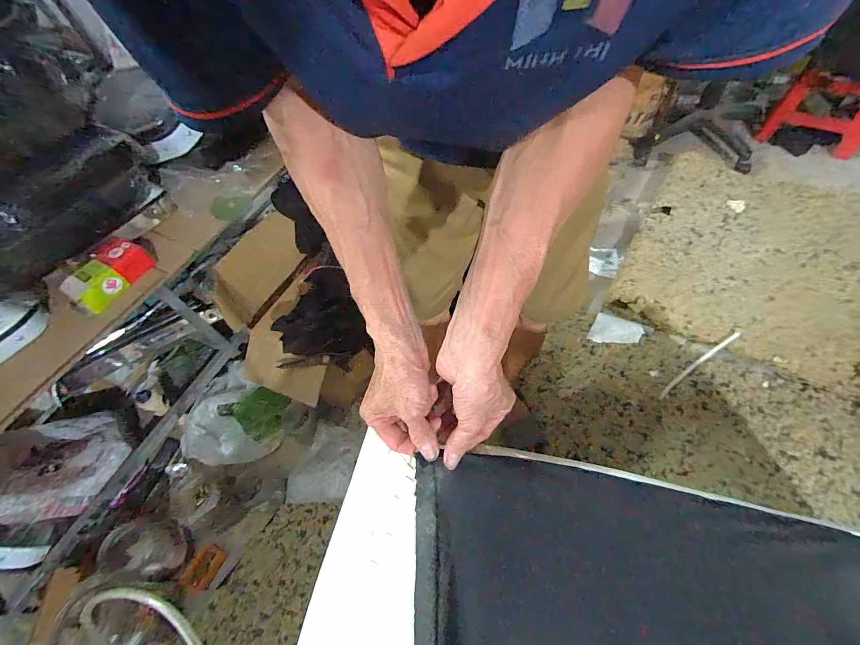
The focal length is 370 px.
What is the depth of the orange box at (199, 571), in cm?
98.4
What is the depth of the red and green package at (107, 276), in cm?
78.8
